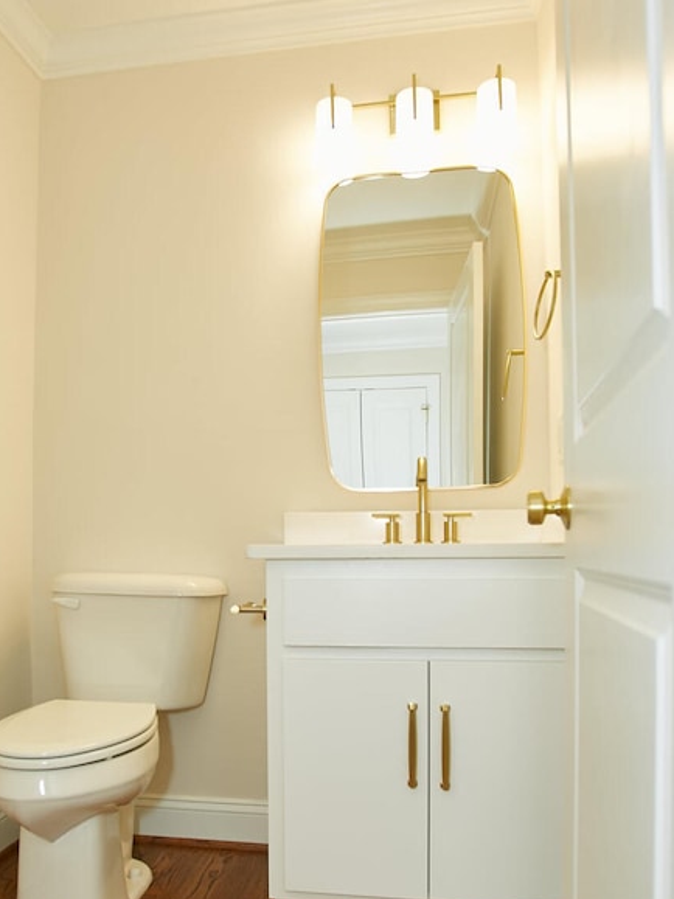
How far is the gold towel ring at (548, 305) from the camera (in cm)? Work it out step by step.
Endpoints: (553, 268), (538, 342)
Physical span ≈ 18.5 cm
Span in the image = sqrt((553 - 538)^2 + (342 - 268)^2) = 76 px
Focal length ≈ 900 px
Depth = focal length * physical span / span in the image = 900 * 18.5 / 76 = 219.1 cm
